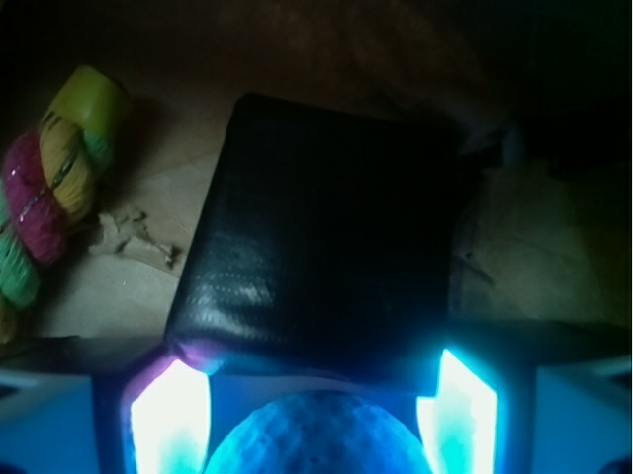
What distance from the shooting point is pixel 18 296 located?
0.205 feet

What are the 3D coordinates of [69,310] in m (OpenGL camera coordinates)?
(-0.052, -0.016, -0.071)

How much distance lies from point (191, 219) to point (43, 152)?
0.032 meters

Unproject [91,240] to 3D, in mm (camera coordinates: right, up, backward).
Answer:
(-48, 0, -73)

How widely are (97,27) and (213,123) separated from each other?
0.043 m

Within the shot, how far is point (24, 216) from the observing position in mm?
59

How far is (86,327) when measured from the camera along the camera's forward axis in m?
0.071

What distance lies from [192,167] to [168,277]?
27 mm

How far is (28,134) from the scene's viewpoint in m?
0.060

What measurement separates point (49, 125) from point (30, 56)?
3.8cm

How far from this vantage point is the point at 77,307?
71 millimetres

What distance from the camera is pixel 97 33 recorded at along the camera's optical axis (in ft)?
0.265

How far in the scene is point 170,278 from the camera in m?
0.075

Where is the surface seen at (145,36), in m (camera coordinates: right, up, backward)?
(-0.041, 0.055, -0.082)

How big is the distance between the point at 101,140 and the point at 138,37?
3.7 centimetres

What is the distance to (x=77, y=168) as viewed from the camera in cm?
6.3

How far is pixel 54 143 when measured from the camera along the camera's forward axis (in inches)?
2.39
